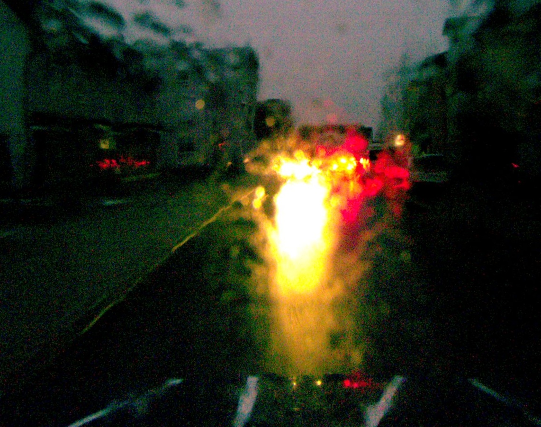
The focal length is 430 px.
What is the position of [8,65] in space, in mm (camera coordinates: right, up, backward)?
(-12530, 7013, -19354)

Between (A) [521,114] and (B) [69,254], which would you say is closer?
(B) [69,254]

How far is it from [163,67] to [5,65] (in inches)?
782

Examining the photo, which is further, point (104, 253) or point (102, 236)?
point (102, 236)

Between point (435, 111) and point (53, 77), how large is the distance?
24.2m

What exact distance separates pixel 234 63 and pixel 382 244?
34.6 meters

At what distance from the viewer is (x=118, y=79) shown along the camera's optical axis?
84.1ft

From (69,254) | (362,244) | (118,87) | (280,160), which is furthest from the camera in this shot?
(280,160)

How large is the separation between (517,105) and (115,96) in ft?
69.9

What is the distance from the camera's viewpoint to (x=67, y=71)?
20.7 m

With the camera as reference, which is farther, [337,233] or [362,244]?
[337,233]

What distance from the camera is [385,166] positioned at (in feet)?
99.5

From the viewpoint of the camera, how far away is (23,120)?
61.1 feet

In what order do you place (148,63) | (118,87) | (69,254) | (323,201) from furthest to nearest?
(148,63) → (118,87) → (323,201) → (69,254)

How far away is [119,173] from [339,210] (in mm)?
14283

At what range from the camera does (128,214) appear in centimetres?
1287

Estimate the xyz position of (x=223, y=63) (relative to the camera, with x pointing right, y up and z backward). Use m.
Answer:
(-4.52, 14.29, -39.57)

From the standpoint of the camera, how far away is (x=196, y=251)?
803cm

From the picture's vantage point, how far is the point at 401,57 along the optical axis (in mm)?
22527

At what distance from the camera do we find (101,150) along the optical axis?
24.3 metres

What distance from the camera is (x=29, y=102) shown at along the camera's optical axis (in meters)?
18.5

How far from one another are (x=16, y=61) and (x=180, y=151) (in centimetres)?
2016

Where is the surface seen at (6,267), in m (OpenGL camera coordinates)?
(-4.08, -0.83, -6.63)
